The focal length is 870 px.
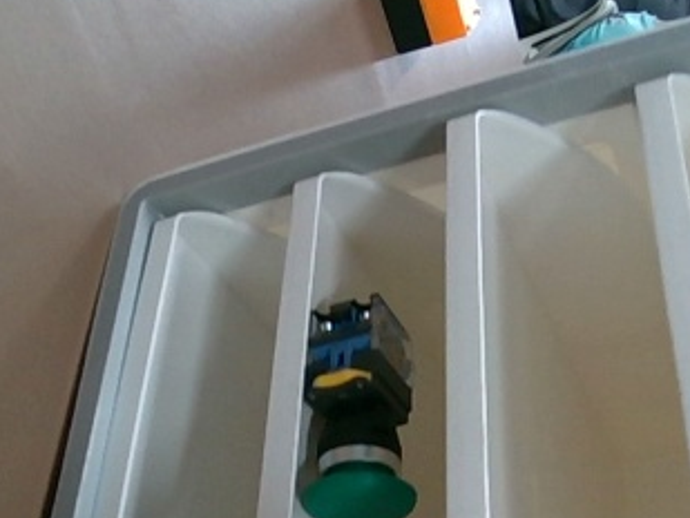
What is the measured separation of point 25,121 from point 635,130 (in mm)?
225

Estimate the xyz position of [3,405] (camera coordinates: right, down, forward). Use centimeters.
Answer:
(-11.4, 4.9, 29.4)

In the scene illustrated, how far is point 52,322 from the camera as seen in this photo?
1.064ft

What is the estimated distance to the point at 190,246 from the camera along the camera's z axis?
14.65 inches

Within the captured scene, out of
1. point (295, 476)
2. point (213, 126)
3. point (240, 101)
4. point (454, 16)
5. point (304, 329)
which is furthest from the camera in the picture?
point (454, 16)

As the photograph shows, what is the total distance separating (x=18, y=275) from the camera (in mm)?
315

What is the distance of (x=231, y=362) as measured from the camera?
1.170 ft

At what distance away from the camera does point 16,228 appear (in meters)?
0.319

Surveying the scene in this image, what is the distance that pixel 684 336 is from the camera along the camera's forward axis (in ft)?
0.776

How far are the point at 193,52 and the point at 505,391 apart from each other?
26.7cm

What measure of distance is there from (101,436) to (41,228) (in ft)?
0.265

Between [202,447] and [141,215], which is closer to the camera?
[202,447]

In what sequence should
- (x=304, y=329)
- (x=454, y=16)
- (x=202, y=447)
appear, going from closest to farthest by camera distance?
(x=304, y=329) < (x=202, y=447) < (x=454, y=16)

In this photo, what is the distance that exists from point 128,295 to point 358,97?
37.0 cm

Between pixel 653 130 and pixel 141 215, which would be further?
pixel 141 215

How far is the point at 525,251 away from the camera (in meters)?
0.368

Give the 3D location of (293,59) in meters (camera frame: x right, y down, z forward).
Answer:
(-0.032, -0.126, 0.578)

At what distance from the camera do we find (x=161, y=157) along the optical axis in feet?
1.358

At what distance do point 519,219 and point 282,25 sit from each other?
0.281 m

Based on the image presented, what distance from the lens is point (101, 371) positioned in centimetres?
32.4

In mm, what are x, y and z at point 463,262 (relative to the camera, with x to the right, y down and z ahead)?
(39, 1, 282)

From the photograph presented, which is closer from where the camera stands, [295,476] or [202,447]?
[295,476]

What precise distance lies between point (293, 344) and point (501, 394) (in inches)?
2.94
